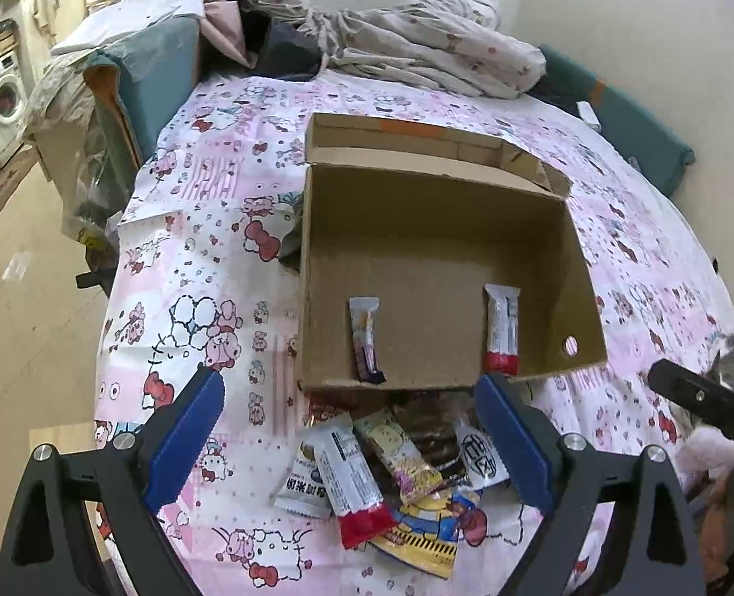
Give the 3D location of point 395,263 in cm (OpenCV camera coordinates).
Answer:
(3.1, -3.7, 35.7)

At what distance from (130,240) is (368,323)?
343 millimetres

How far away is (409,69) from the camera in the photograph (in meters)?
0.794

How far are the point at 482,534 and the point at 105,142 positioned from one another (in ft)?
2.297

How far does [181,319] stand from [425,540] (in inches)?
11.98

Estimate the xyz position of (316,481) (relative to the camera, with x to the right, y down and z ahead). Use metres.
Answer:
(-0.038, 0.146, 0.231)

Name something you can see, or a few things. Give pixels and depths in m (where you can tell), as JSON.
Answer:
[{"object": "white-and-red bar", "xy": [352, 479], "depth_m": 0.219}, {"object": "open cardboard box", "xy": [433, 238], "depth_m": 0.378}, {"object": "washing machine", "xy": [4, 94]}, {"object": "pink cartoon-print bedsheet", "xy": [218, 270], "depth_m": 0.346}, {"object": "small purple-and-white bar", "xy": [366, 337], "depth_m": 0.305}, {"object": "yellow packet", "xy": [403, 455], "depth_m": 0.235}]

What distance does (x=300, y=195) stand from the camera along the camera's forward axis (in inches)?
16.08

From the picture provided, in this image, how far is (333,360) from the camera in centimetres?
30.4

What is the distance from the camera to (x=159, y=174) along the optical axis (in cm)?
41.4

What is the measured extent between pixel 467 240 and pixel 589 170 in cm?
61.0

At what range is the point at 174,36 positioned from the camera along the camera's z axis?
0.400 m

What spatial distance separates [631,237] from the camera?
533mm

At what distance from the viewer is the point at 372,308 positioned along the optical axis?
319 mm

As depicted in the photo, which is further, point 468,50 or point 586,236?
point 468,50

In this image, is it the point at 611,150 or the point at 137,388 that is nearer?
the point at 137,388

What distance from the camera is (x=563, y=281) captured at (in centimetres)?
32.1

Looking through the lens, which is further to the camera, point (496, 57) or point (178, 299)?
point (496, 57)
